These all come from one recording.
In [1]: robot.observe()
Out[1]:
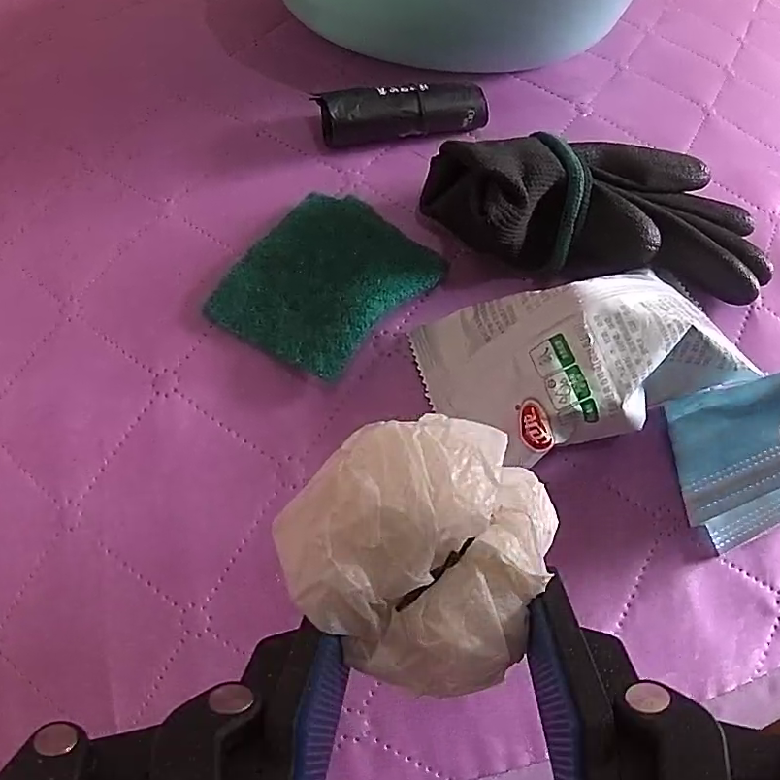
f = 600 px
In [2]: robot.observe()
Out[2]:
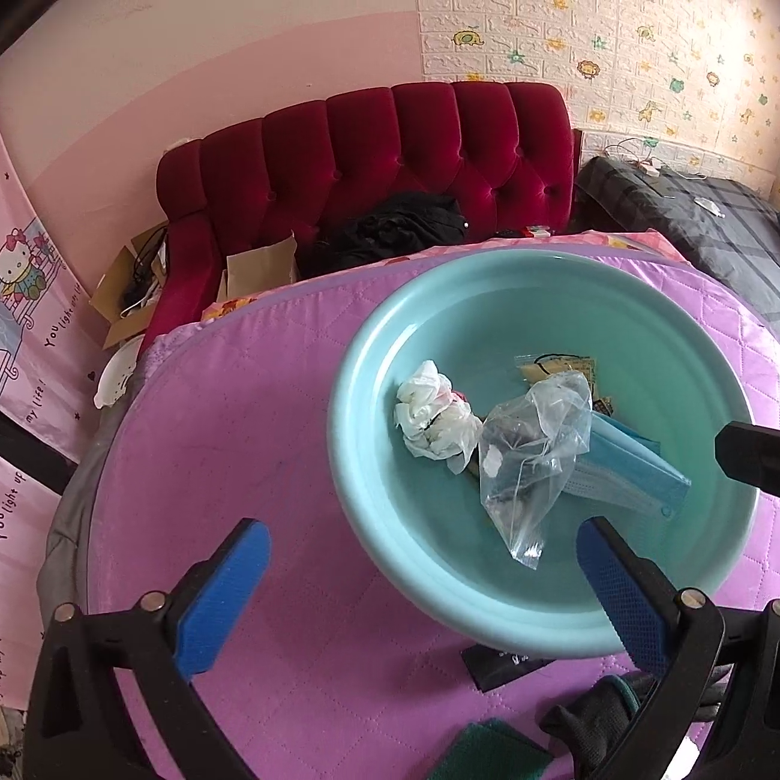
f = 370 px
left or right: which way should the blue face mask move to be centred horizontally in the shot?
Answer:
left
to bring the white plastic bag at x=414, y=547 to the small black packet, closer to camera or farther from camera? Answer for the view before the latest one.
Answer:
farther
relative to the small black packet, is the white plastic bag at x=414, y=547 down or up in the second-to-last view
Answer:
down
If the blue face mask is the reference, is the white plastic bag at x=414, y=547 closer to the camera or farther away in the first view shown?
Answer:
closer
